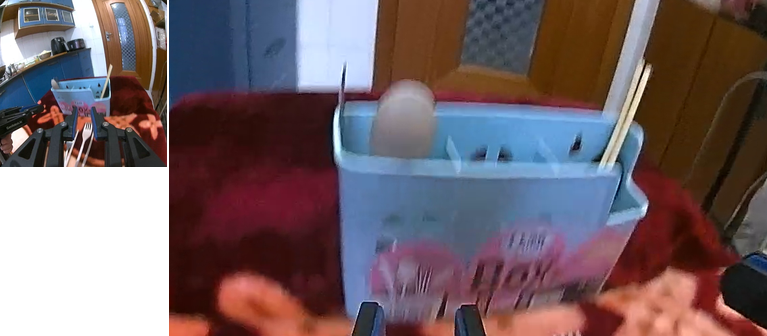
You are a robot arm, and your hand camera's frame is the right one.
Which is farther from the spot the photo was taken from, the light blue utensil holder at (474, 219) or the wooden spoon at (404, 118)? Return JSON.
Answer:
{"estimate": "light blue utensil holder"}
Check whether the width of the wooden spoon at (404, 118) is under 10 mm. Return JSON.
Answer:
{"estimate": false}
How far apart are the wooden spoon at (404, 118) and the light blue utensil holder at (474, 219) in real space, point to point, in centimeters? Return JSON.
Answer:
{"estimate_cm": 6.5}
